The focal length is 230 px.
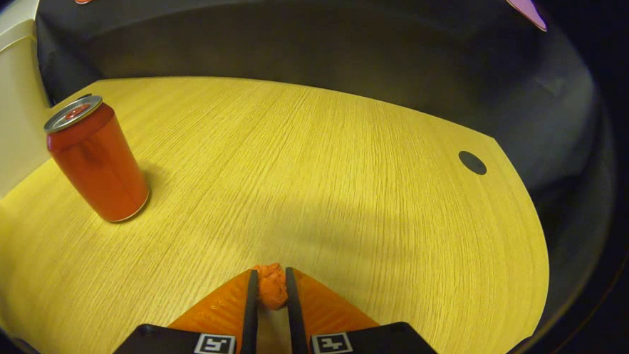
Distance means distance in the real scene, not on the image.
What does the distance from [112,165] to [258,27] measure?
13.32 inches

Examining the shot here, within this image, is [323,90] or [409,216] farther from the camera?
[323,90]

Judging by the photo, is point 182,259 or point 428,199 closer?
point 182,259

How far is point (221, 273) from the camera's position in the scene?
144 millimetres

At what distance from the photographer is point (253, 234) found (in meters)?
0.17

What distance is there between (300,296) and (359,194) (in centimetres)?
13.8

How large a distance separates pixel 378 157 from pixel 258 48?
0.968ft

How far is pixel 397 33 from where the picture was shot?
0.28 m

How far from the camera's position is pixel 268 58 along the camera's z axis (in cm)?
36.0

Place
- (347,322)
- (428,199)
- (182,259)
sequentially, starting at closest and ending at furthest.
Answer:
1. (347,322)
2. (182,259)
3. (428,199)

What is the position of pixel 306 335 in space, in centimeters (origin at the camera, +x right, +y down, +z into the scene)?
(0.1, 7.4, 7.3)

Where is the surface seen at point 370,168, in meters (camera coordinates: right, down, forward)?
(0.064, -0.011, 0.256)

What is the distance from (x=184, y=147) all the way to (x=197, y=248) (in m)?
0.14

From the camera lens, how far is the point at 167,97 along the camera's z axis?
0.32 m

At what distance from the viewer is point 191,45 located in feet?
1.08

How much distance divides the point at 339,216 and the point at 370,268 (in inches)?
2.34

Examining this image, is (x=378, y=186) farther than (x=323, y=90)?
No

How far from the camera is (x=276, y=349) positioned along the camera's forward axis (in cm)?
10.7

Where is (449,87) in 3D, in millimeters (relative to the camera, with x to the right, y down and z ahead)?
(265, -188, 350)

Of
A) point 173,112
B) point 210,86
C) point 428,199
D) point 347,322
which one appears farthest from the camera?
point 210,86

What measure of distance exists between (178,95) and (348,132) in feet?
0.96

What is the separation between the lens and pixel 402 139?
315 mm

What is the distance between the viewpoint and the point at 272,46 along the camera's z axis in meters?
0.34
